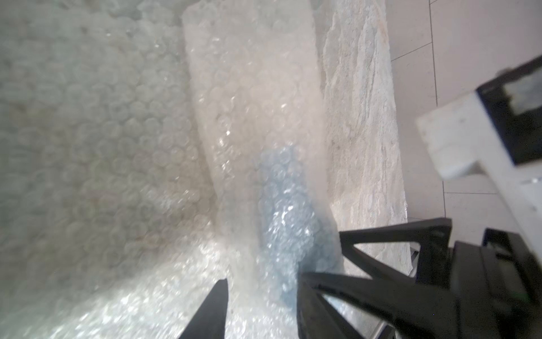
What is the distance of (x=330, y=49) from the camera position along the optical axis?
22.7cm

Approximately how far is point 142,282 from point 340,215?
205mm

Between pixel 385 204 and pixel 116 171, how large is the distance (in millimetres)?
353

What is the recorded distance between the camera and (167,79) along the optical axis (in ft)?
0.397

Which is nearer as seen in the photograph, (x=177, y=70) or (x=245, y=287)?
(x=177, y=70)

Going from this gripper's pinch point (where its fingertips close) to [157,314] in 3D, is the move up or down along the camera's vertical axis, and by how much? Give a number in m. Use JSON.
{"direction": "down", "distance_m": 0.032}

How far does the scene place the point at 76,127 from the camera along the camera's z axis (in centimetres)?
9.7

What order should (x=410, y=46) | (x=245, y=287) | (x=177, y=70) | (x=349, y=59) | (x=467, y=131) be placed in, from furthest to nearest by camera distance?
(x=410, y=46)
(x=349, y=59)
(x=245, y=287)
(x=177, y=70)
(x=467, y=131)

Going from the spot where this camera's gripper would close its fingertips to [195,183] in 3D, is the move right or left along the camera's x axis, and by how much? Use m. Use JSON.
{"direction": "left", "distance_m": 0.049}

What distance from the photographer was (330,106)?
0.226 meters

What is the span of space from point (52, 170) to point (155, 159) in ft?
0.146

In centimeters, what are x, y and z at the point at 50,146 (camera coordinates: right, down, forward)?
(-10.5, -1.3, 9.2)

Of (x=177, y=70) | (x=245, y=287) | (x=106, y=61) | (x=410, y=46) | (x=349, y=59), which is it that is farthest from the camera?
(x=410, y=46)

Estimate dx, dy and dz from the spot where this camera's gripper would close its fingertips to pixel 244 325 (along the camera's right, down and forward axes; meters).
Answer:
(-0.017, 0.063, 0.056)

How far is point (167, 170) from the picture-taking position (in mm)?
121

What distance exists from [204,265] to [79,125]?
4.21 inches

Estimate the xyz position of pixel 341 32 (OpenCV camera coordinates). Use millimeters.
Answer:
(96, -167, 240)

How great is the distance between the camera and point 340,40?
0.239m

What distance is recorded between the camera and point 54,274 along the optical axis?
92 millimetres

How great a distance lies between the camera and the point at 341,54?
0.241 meters

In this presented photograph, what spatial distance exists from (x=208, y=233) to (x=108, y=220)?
0.189ft

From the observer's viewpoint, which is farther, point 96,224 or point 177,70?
point 177,70

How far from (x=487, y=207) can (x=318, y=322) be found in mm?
491

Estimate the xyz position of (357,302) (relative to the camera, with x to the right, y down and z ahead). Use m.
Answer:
(0.049, 0.065, 0.102)

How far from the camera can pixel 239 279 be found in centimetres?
14.7

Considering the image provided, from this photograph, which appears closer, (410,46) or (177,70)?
(177,70)

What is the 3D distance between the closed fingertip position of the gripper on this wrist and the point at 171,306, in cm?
7.3
